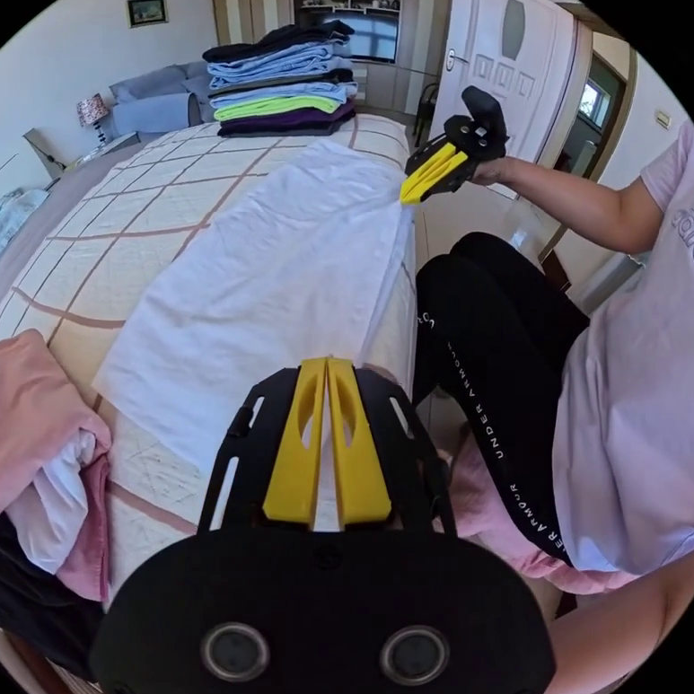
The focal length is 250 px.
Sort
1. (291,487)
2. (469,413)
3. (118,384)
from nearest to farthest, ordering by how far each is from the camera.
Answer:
(291,487), (118,384), (469,413)

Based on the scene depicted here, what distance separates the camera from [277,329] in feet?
0.710

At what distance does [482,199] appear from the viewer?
4.971 ft

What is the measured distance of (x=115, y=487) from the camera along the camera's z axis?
13.2cm

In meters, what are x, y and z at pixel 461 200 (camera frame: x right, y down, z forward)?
(0.775, -0.969, 1.438)

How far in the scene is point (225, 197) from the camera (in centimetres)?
32.9

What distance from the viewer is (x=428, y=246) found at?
1100 millimetres

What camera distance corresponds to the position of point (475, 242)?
40.1cm

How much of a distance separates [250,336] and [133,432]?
13.8 centimetres

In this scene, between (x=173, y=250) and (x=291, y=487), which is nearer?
(x=291, y=487)

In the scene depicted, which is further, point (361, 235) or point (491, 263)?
point (491, 263)

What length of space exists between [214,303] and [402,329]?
193 millimetres

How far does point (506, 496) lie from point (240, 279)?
432 millimetres

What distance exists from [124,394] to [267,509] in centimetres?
21.5

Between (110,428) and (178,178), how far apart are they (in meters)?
0.509

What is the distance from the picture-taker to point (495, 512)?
1.043 ft

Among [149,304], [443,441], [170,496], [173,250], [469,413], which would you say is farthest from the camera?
[443,441]

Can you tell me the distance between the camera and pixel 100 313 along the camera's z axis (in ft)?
0.701

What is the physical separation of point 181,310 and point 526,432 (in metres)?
0.416

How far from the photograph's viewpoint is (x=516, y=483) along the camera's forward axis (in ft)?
0.828

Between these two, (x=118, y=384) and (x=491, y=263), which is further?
(x=491, y=263)

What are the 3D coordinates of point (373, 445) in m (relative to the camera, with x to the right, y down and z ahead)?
(0.009, 0.032, 0.078)

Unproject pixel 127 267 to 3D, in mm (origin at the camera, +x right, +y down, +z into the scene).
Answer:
(-295, -117, 251)
